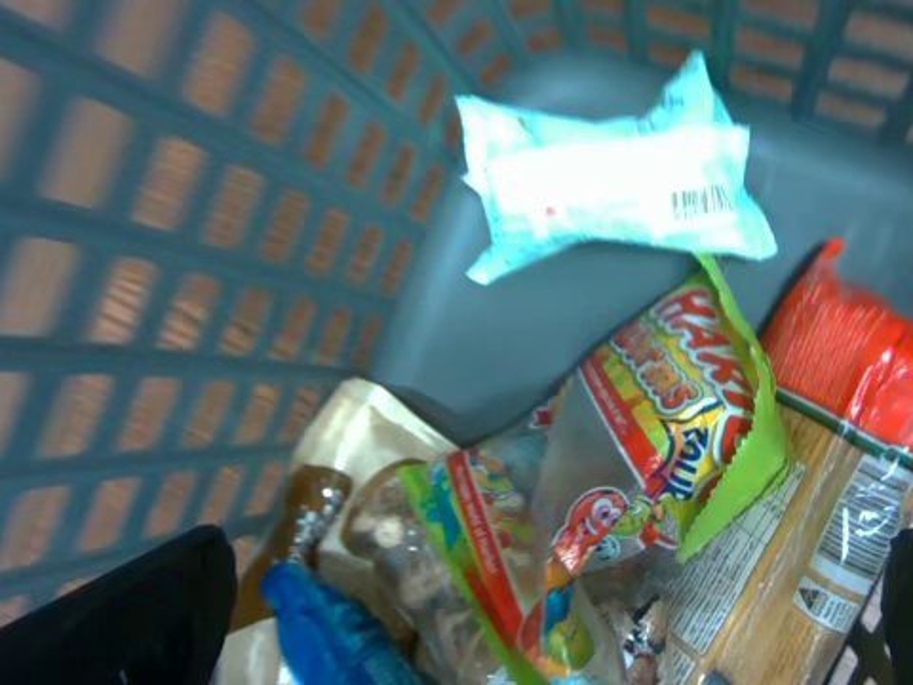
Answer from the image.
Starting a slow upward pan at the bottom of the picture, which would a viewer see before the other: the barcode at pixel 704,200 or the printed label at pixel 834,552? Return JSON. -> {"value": "the printed label"}
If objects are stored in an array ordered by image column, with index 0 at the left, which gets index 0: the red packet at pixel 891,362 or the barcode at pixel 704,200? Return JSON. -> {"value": "the barcode"}
